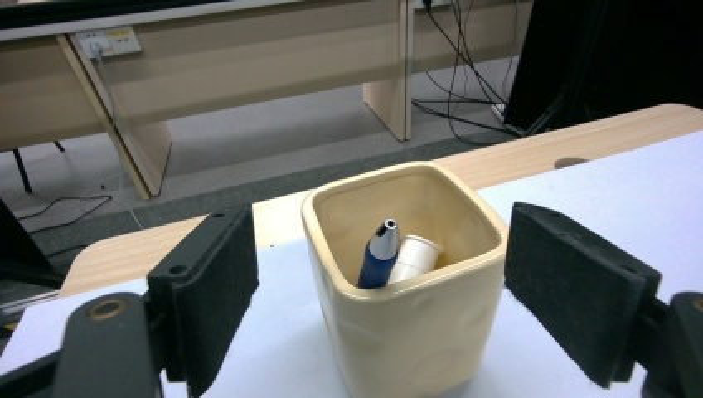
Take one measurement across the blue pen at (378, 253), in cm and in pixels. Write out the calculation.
True size: about 1.1 cm
Endpoints: (365, 250), (397, 258)
Apparent size = sqrt((397 - 365)^2 + (258 - 250)^2) = 33 px
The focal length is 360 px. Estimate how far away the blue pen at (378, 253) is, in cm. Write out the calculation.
Distance = focal length * true size / apparent size = 360 * 1.1 / 33 = 12.0 cm
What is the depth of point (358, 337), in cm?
15.3
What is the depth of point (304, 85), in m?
1.52
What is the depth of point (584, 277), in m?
0.07
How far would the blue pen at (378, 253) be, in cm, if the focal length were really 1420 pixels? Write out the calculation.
Distance = focal length * true size / apparent size = 1420 * 1.1 / 33 = 47.3 cm
